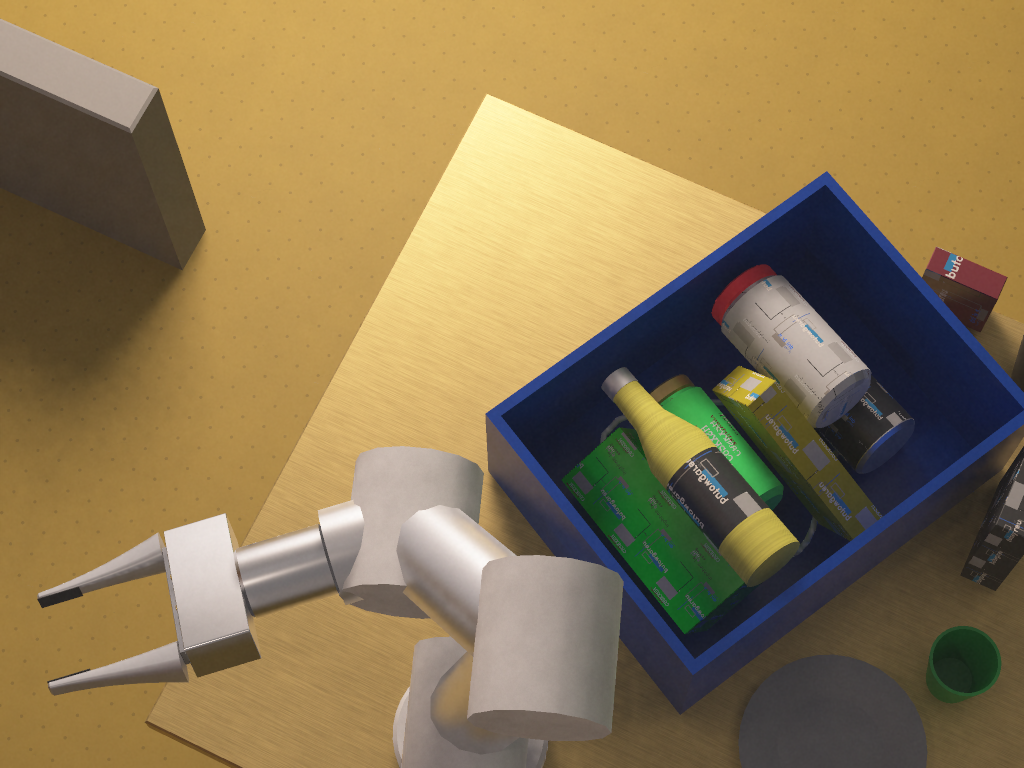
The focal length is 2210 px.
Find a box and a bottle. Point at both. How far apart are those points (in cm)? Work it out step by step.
Box: pixel (964, 287), depth ≈ 212.4 cm
Bottle: pixel (705, 484), depth ≈ 196.0 cm
Gap in the image plane ≈ 32.0 cm
Depth gap = 212.4 - 196.0 = 16.4 cm
Total distance = √(gap in the image plane² + depth gap²) = √(32.0² + 16.4²) = 36.0 cm
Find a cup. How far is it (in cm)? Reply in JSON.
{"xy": [962, 664], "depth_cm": 207.8}
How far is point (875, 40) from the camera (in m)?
3.033
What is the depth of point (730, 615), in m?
2.097
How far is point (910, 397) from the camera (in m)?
2.171
